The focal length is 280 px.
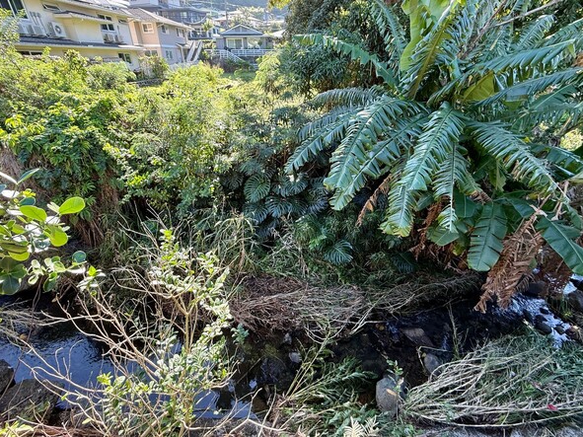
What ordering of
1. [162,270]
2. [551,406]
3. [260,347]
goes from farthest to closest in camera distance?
[260,347], [551,406], [162,270]

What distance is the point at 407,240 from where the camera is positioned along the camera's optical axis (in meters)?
3.39

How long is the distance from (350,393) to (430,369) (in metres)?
0.81

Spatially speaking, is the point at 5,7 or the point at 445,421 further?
the point at 5,7

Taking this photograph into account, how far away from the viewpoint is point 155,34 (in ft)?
57.2

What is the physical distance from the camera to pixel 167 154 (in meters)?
3.52

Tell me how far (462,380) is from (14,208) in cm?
299

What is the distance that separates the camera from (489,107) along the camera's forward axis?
2.74 metres

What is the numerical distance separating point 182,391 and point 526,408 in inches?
95.2

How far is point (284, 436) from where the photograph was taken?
1.87m

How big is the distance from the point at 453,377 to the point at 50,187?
460cm

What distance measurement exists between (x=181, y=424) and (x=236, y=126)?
329 centimetres

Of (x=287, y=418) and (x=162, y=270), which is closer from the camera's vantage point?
(x=162, y=270)

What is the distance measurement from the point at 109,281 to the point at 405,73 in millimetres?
4020

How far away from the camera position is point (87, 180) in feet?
11.1

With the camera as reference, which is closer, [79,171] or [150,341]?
[150,341]

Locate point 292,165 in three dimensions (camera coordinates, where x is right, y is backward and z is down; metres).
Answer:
(0.01, -2.97, -0.56)

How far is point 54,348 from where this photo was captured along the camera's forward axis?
2.89 meters

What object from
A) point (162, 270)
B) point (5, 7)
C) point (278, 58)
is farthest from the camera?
point (5, 7)

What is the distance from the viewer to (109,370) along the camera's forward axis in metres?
2.72

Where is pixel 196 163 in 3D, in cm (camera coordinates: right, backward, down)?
(-116, -342, -67)

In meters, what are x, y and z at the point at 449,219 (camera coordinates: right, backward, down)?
(1.18, -2.19, 0.01)

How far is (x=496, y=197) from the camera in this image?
2.79m
